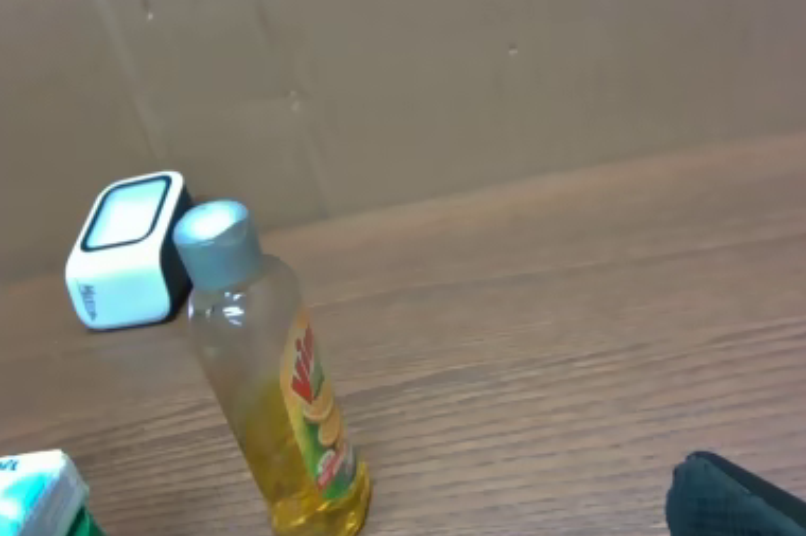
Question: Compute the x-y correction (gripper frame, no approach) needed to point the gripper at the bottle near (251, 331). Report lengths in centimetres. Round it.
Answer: The alignment correction needed for the bottle near (251, 331) in the gripper frame is 4 centimetres to the left and 8 centimetres down.

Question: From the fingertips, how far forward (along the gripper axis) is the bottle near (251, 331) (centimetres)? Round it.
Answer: Still 16 centimetres.

